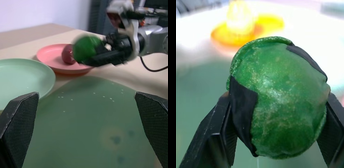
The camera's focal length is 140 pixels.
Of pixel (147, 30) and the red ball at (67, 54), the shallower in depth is pixel (147, 30).
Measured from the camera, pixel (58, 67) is 38.5cm away.
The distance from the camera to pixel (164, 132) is 7.0cm.
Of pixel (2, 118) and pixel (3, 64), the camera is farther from pixel (3, 64).
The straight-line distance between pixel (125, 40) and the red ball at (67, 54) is 16.3cm.
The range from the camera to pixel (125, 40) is 28.2cm.
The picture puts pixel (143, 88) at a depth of 35.0cm.
